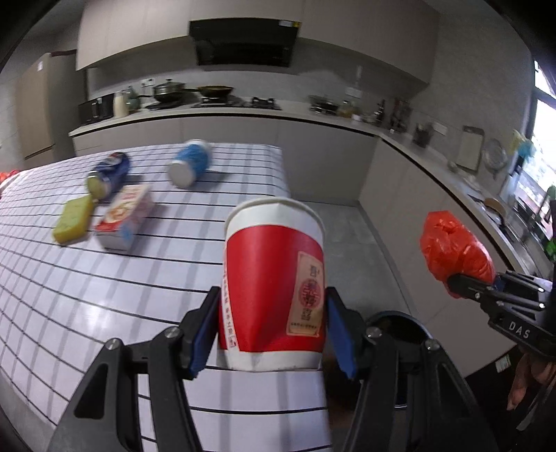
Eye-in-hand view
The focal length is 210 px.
the surface at (413,155) farther than the surface at (287,380) by:
89.8 centimeters.
the surface at (287,66) farther than the surface at (200,167) by:
103.8 centimeters.
the surface at (377,279) farther than the surface at (411,199) by:
16.6 centimeters.
the surface at (115,126) farther than the red paper cup at (275,278) by:
111.4 centimeters.
